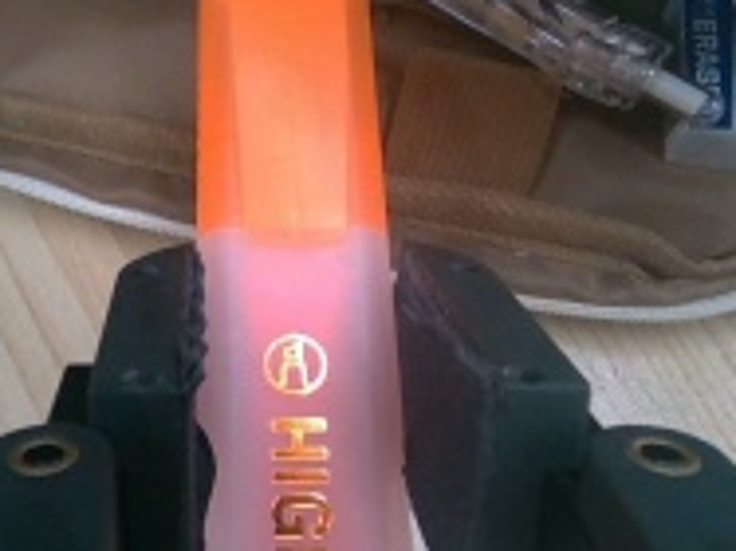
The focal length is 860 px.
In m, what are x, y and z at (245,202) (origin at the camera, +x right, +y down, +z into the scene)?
(-0.013, -0.008, 0.091)

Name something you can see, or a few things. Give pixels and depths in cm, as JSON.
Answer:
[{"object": "orange highlighter", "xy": [293, 190], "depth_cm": 9.2}]

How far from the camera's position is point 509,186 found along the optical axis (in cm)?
14.6

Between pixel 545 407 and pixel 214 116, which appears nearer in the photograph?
pixel 545 407

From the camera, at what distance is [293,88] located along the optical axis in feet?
0.316

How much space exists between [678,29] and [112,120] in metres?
0.096

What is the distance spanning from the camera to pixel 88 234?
0.496 feet

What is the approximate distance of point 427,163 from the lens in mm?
147

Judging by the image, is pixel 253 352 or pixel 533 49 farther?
pixel 533 49

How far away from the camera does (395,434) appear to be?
0.088 metres

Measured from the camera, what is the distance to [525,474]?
74 millimetres

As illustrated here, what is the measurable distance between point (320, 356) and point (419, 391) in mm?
10

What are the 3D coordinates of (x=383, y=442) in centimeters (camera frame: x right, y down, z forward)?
(0.1, 1.7, 8.7)

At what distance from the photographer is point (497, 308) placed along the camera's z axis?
0.277 ft

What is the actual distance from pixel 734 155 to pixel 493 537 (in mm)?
95

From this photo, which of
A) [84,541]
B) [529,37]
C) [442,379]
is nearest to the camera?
[84,541]

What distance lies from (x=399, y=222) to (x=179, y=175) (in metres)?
0.039

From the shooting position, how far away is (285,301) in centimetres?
8.8
